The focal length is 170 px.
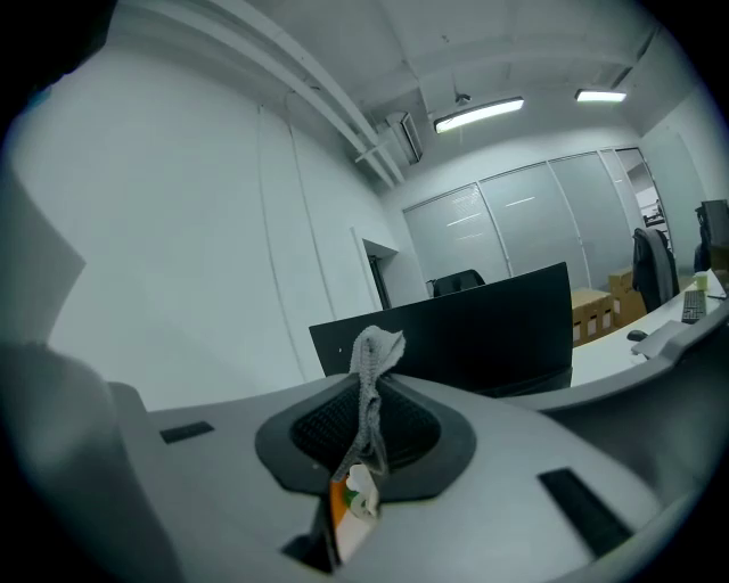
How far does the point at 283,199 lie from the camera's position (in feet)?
2.800

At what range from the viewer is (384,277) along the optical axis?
2.728m

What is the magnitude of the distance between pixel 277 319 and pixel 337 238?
77.0cm

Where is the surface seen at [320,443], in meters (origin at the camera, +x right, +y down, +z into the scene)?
(-0.022, 0.072, 0.063)

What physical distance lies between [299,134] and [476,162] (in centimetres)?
237.0

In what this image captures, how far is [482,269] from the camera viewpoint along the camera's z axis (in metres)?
2.096

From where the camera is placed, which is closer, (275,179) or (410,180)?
(275,179)

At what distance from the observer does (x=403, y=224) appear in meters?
2.514

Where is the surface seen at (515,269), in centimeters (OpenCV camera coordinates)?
(195.6, -27.1, 188.6)

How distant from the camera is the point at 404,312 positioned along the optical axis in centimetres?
35.5

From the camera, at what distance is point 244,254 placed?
23.85 inches

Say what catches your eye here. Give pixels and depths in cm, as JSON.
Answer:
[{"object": "dark monitor", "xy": [489, 321], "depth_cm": 29.0}]

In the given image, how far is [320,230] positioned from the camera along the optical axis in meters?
1.084

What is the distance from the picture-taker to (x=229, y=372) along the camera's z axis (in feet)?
1.470

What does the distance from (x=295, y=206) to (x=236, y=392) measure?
969mm

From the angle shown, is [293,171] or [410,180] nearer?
[293,171]

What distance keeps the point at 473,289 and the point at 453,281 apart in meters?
0.976

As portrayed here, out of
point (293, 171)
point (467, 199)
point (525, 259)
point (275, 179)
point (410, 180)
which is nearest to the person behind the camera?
point (275, 179)
